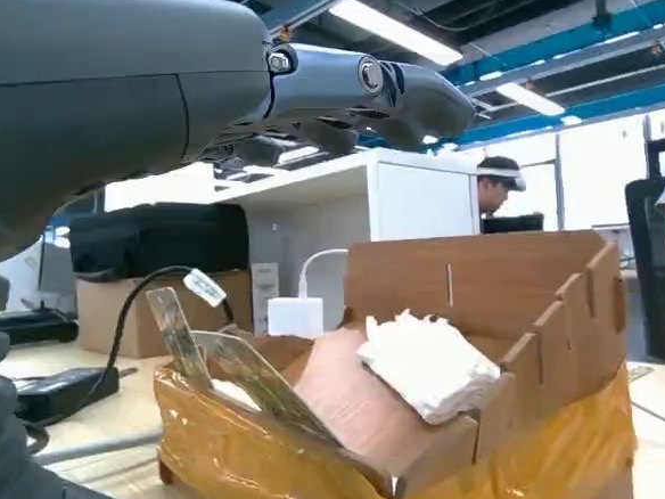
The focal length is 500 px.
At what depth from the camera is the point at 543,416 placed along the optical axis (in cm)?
17.5

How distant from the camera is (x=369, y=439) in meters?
0.23

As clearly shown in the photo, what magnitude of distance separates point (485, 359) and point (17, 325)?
0.96m

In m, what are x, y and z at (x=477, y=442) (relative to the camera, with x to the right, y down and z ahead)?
(0.045, 0.059, 0.150)

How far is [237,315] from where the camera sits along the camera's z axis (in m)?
0.79

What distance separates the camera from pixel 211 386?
238 mm

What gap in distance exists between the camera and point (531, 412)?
0.558 feet

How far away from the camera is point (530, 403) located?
16.9 cm

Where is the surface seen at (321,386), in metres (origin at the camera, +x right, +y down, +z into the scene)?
(-0.006, 0.080, 0.288)

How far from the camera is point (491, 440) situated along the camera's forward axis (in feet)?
0.51

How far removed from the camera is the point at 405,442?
21.8 cm
